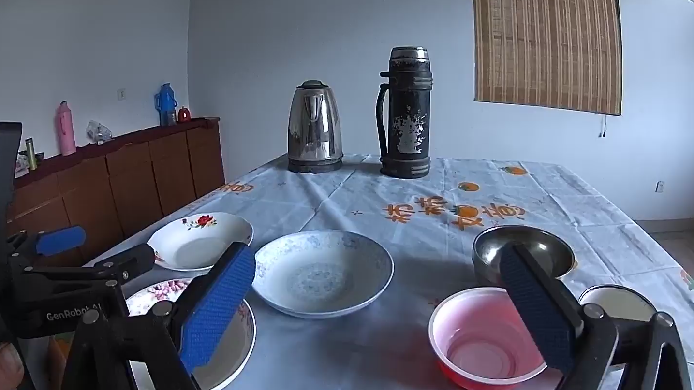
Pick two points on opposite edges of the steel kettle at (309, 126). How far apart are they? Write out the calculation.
Real size ≈ 14.7 cm
Endpoints: (288, 126), (340, 126)
Apparent size = 340 - 288 = 52 px
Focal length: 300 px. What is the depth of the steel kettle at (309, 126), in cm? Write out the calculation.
Depth = focal length × real size / apparent size = 300 × 14.7 / 52 = 84.8 cm
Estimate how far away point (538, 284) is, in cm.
8.1
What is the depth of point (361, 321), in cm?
28.5
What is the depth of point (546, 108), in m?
1.798
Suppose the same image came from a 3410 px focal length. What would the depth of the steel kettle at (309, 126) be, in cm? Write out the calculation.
Depth = focal length × real size / apparent size = 3410 × 14.7 / 52 = 964.0 cm
